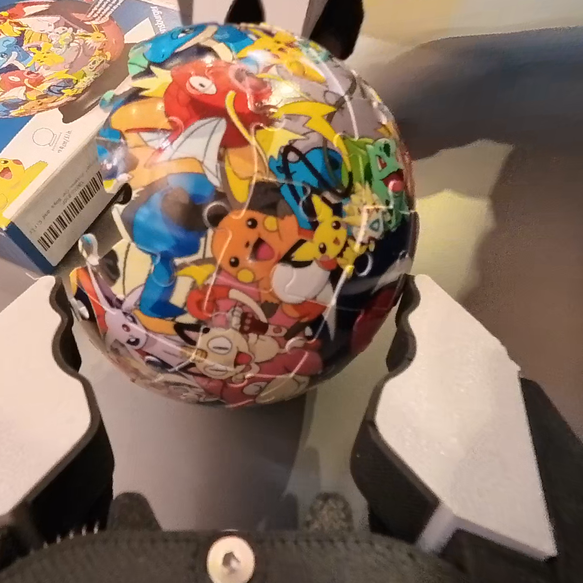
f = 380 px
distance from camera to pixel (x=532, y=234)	244 mm.
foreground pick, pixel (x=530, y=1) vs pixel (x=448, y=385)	Pixel (x=448, y=385).
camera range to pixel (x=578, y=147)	281 mm.
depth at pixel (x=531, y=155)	276 mm.
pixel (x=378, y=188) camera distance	103 mm.
